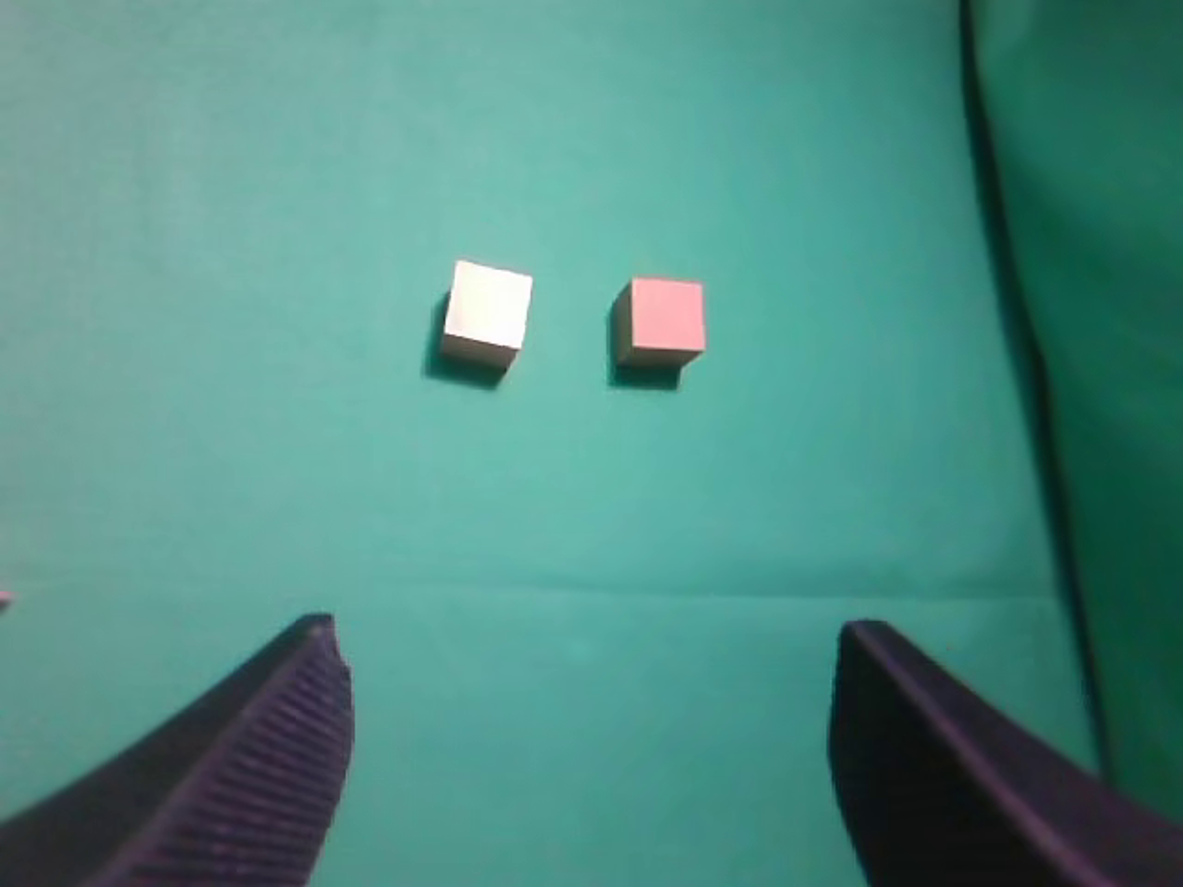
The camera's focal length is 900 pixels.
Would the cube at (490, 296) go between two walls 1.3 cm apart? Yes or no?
no
